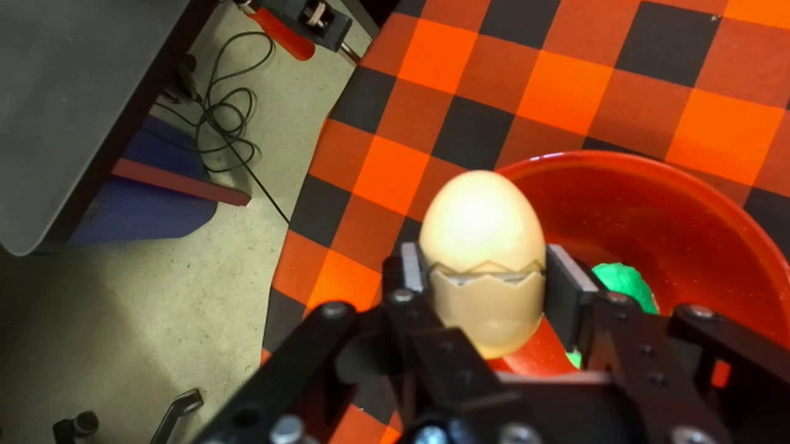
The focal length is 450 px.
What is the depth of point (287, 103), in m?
1.26
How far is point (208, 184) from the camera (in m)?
1.14
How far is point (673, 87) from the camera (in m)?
0.25
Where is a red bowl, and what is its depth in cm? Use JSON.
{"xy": [632, 213], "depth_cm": 22.4}
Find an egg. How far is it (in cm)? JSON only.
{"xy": [481, 233], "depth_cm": 14.8}
